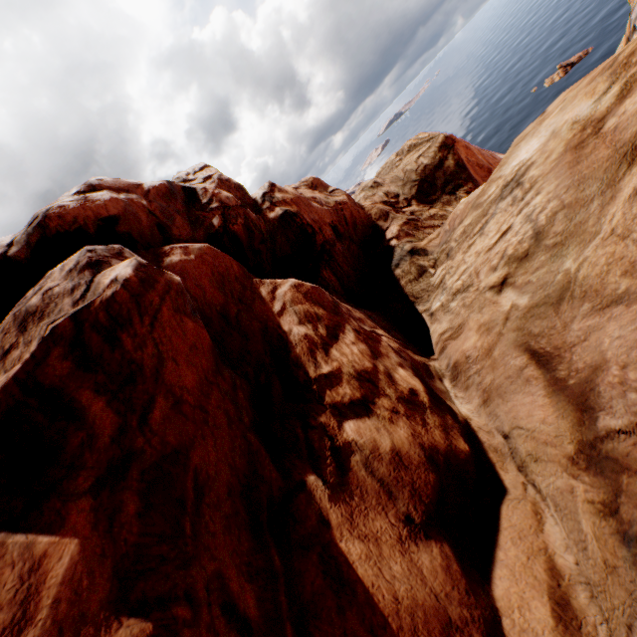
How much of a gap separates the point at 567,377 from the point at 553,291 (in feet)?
6.69

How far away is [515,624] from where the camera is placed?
4309mm

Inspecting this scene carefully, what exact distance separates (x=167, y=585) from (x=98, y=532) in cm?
91

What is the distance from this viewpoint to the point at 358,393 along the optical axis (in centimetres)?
688

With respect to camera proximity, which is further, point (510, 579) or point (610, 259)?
point (610, 259)

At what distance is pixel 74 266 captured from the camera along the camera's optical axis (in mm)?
6105

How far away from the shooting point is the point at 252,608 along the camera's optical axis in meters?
3.83

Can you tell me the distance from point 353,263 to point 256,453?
1203 cm

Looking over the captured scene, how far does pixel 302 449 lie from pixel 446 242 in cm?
1042

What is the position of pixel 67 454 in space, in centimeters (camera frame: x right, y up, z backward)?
(-309, -167, -392)

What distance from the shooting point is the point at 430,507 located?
529 centimetres

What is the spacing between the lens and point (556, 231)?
7.17 metres

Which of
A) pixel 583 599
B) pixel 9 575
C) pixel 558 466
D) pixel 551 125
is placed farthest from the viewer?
pixel 551 125

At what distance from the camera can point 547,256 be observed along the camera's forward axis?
7164 mm

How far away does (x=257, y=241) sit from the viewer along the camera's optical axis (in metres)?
12.7

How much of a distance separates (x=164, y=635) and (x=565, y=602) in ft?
16.7

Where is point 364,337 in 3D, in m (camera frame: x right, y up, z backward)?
(1.27, -0.53, -8.73)

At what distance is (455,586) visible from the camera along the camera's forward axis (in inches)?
178

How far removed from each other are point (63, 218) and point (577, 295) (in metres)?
11.3

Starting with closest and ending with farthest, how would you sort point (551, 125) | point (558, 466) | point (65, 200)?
point (558, 466) → point (65, 200) → point (551, 125)

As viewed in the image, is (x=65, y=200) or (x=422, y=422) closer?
(x=422, y=422)

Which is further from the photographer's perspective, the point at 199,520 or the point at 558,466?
the point at 558,466

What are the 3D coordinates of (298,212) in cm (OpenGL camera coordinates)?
(-88, 460, -1381)
